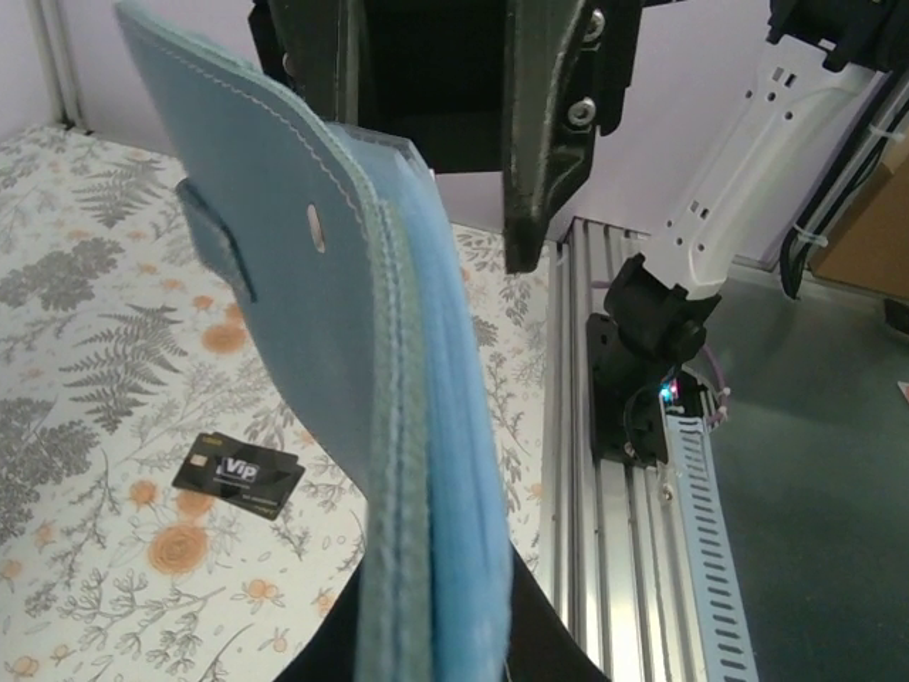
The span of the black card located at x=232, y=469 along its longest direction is 3.5 inches.
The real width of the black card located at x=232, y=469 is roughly 1.9 inches.
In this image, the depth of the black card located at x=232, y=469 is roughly 19.3 inches.
